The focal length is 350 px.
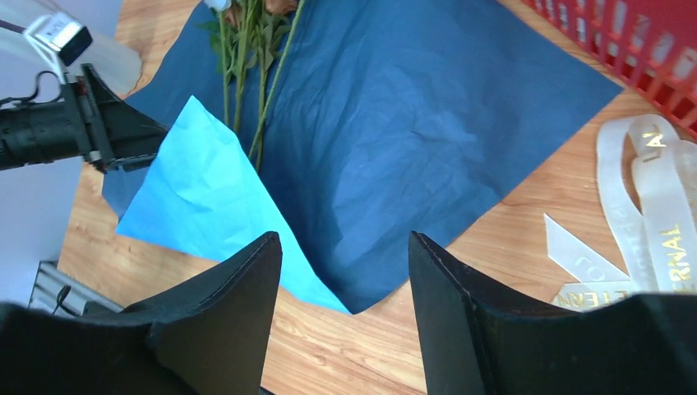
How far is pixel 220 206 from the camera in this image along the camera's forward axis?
390 millimetres

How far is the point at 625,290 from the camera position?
0.839 ft

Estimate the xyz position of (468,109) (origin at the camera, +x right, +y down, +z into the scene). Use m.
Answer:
(0.116, -0.081, 0.328)

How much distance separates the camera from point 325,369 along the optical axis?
36.4 cm

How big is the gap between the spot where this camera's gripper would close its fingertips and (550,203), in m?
0.222

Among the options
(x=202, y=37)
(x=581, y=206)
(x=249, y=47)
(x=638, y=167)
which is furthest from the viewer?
(x=202, y=37)

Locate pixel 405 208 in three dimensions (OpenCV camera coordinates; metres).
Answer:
(0.059, 0.013, 0.343)

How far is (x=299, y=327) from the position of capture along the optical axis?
385mm

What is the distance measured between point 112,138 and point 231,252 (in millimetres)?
174

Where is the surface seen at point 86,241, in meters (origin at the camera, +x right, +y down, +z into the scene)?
(-0.462, 0.082, 0.625)

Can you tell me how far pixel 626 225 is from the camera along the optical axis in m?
0.256

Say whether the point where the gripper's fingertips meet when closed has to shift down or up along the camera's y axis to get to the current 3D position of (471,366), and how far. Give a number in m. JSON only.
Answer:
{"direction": "down", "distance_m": 0.017}

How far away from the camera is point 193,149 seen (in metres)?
0.366

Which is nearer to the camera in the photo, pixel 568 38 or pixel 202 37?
pixel 568 38

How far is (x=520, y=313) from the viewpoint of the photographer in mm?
63

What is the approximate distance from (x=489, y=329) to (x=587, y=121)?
11.44 inches

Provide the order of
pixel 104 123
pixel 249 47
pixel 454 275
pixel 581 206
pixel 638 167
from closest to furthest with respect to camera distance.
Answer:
pixel 454 275 → pixel 638 167 → pixel 581 206 → pixel 104 123 → pixel 249 47

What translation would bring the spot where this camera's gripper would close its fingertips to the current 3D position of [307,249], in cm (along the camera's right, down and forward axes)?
(-3.5, 4.2, 24.1)

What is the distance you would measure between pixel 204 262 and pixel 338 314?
0.700 ft

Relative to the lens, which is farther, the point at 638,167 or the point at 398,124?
the point at 398,124

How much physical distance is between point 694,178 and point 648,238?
50 mm

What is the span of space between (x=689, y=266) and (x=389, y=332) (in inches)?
8.96

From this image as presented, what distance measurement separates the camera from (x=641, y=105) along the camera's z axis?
267 mm

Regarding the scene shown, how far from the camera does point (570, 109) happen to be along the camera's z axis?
0.289m

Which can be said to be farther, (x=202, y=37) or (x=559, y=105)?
(x=202, y=37)

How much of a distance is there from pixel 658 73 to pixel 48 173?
0.880 metres

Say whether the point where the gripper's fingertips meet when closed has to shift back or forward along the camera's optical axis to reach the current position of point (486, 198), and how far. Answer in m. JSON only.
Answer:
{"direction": "forward", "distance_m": 0.161}
